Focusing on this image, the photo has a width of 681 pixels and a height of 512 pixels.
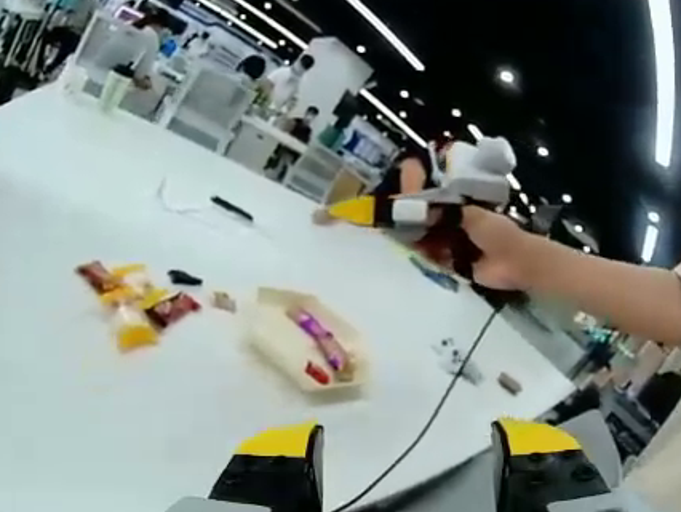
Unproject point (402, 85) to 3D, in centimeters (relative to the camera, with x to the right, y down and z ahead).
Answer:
(94.5, -291.0, 521.3)

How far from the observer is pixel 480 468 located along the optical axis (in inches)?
17.44

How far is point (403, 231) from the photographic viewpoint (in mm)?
336

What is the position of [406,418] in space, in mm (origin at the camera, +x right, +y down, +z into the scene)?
(96, 253, 480)

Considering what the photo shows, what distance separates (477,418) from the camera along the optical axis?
0.592 m

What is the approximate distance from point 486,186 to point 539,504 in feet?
1.039

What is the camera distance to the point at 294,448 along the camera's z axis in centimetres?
8.8

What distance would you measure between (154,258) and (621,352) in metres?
5.747

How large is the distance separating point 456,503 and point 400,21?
4.626m

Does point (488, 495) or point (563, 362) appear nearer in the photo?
point (488, 495)

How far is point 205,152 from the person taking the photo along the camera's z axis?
109.6 centimetres

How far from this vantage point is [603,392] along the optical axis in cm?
249.0

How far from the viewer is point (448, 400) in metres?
0.599

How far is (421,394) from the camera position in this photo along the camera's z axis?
1.870ft

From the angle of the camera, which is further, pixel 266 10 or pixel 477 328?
pixel 266 10

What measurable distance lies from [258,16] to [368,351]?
22.140ft

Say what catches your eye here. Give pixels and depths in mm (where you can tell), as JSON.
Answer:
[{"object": "black cable", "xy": [422, 434]}, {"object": "tan container", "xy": [302, 340], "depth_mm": 510}, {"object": "white table", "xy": [26, 384]}]

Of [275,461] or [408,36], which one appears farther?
[408,36]
